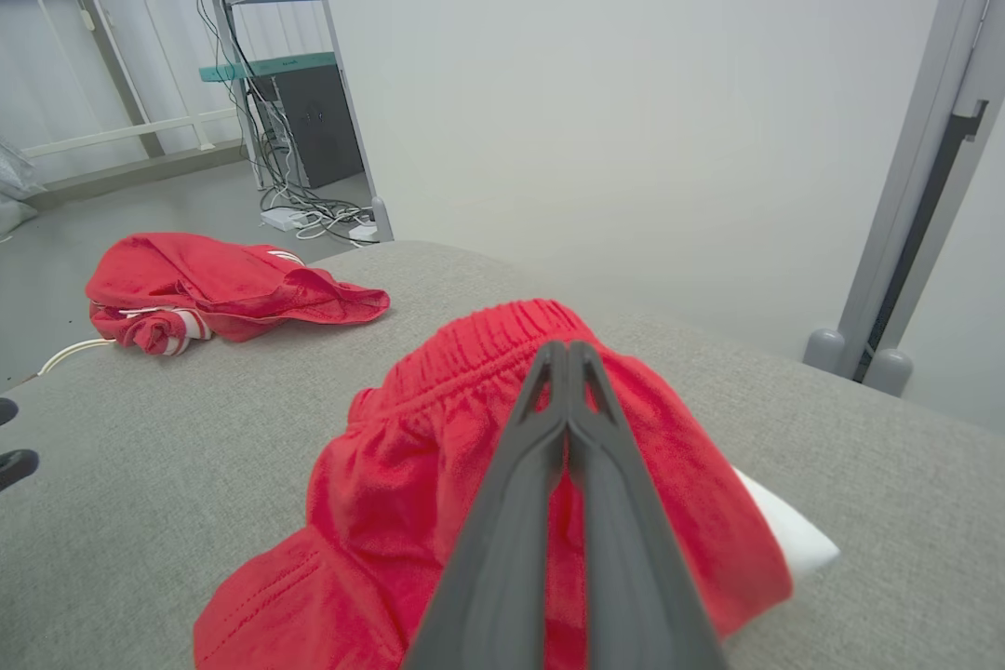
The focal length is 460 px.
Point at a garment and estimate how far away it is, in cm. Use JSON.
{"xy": [182, 287], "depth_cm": 34.7}
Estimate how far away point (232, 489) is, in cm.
22.4
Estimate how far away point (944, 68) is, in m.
0.380
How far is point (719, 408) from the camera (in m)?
0.269
